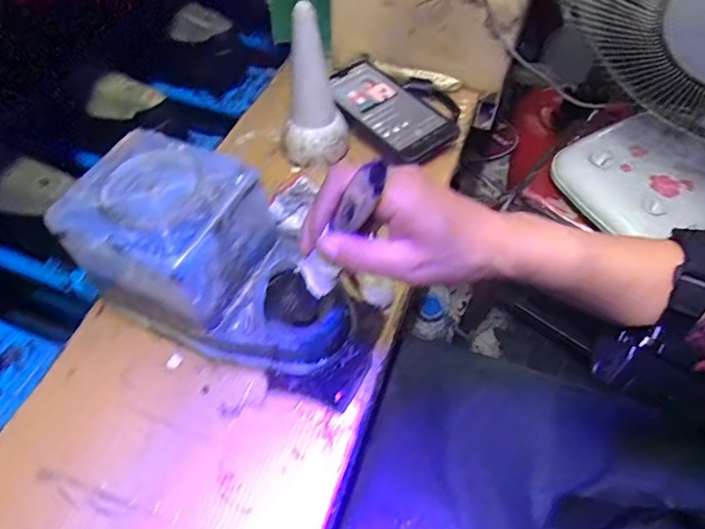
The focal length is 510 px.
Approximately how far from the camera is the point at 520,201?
73.8 centimetres

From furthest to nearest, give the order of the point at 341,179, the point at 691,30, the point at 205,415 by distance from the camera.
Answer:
the point at 691,30 → the point at 205,415 → the point at 341,179

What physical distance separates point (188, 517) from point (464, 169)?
808 millimetres

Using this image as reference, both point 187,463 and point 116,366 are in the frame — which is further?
point 116,366

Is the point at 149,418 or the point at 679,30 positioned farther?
the point at 679,30

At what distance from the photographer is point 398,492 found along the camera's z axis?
50.6 centimetres

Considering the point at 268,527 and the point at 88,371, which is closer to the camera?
the point at 268,527

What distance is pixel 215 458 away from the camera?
0.347m

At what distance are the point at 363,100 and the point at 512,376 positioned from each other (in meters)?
0.328

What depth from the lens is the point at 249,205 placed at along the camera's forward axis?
1.148 ft

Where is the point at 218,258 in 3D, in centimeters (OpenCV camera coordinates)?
(-8.8, -0.4, 33.4)

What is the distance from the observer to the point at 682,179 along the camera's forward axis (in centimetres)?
67.4

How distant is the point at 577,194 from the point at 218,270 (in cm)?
53.2

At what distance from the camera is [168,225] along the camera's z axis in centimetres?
31.8

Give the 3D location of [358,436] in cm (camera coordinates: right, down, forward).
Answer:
(0.5, 12.2, 35.8)

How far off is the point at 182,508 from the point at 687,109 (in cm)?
61.9

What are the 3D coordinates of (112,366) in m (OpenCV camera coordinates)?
(-0.183, 0.078, 0.385)

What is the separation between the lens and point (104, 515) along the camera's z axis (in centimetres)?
32.8

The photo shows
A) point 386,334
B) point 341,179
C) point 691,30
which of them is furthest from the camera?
point 691,30

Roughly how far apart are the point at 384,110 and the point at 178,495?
0.393 metres

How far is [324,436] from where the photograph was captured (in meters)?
0.354

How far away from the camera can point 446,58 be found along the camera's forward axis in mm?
562

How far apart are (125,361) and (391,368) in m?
0.279
